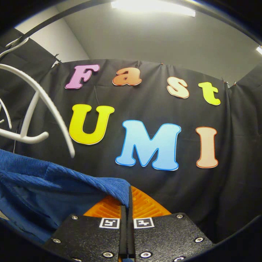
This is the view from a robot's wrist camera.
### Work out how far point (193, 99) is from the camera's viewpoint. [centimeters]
71.3 cm

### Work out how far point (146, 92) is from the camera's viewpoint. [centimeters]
73.9 cm

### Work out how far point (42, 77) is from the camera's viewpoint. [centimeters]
78.2 cm

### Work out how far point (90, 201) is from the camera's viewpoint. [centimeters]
13.9 cm

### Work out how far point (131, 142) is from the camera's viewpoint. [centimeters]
63.7 cm

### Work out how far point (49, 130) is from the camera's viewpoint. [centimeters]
66.6 cm

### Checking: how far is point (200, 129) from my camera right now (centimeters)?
62.5 cm

